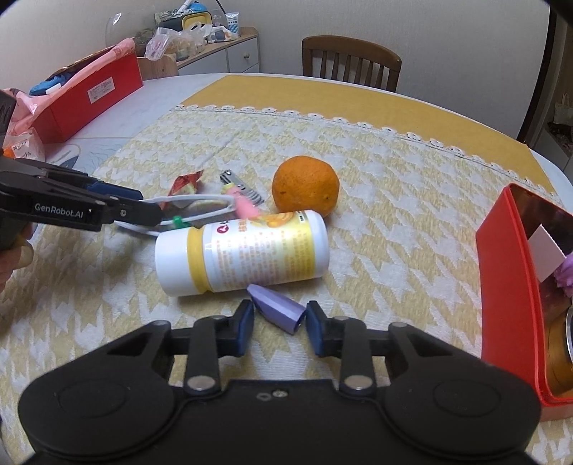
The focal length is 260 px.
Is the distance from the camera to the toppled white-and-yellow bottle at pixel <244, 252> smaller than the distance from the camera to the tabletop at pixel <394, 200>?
Yep
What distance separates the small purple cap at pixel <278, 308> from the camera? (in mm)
The depth is 142 millimeters.
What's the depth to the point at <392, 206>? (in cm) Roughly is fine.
23 centimeters from the camera.
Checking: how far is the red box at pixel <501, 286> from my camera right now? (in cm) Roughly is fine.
14 centimeters.
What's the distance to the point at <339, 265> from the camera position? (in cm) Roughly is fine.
Depth: 20 centimeters.
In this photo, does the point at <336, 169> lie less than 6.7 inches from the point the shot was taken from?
Nope
